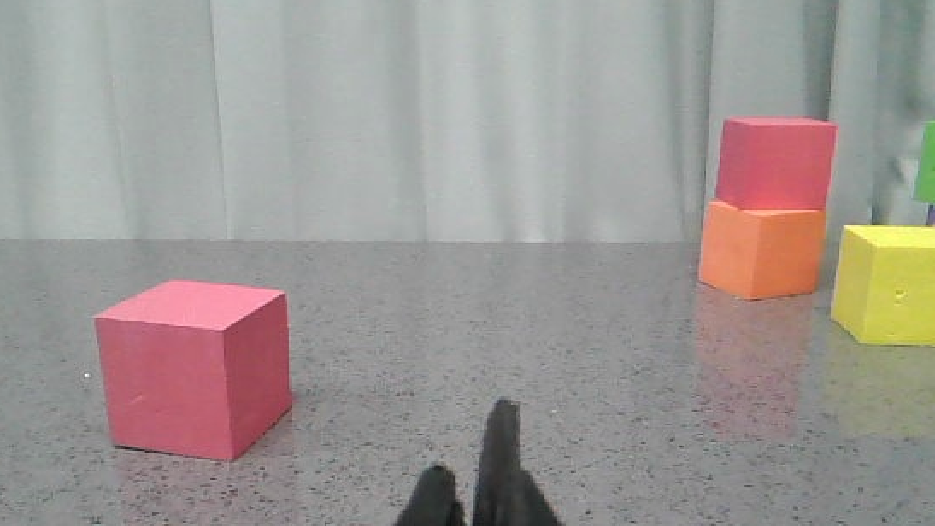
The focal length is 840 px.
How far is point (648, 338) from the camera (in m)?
0.522
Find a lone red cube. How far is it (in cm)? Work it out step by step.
Pixel: (195, 368)
Edges: (103, 374), (287, 367)
Apparent size = √((287 - 103)² + (374 - 367)²) = 184 px
Physical size ≈ 7.9 cm
Depth = focal length × physical size / apparent size = 840 × 7.9 / 184 = 36.1 cm
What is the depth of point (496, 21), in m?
0.725
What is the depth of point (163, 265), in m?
0.691
